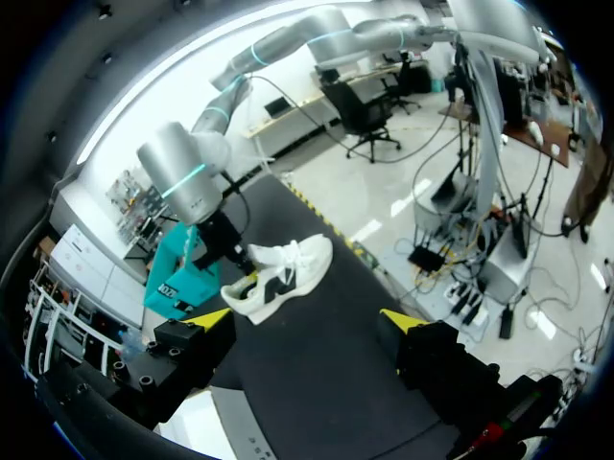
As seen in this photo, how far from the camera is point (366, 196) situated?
1747 mm

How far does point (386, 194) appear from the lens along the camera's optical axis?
165.5cm

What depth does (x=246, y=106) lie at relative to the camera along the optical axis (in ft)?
8.475

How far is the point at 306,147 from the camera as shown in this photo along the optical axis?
320.2 cm

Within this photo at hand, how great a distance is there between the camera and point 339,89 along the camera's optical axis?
4.937ft

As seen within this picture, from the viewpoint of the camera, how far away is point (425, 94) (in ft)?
9.632

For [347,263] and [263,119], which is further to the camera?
[263,119]

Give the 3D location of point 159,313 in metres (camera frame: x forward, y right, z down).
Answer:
(0.568, -0.552, 0.294)

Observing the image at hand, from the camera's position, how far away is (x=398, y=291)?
103.7 centimetres

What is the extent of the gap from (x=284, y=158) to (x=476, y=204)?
3.044m

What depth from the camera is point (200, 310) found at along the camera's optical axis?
59.5 cm

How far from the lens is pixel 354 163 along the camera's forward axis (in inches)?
86.06

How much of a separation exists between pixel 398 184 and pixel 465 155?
755mm

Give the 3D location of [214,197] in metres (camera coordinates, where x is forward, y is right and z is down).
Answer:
(0.324, -0.163, -0.065)

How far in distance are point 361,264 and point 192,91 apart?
132.39 inches

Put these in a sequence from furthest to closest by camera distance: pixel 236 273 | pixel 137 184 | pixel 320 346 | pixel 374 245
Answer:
pixel 137 184, pixel 374 245, pixel 236 273, pixel 320 346

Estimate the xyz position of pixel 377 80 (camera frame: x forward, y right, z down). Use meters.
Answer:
(2.867, 1.335, -2.947)

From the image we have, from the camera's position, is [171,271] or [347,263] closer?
[347,263]

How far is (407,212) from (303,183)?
1340mm

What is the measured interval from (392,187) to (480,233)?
3.284 feet

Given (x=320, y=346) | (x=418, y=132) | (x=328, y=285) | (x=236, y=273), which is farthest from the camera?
(x=418, y=132)

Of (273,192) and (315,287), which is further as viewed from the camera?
(273,192)

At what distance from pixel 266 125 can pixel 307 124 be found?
1.054 meters
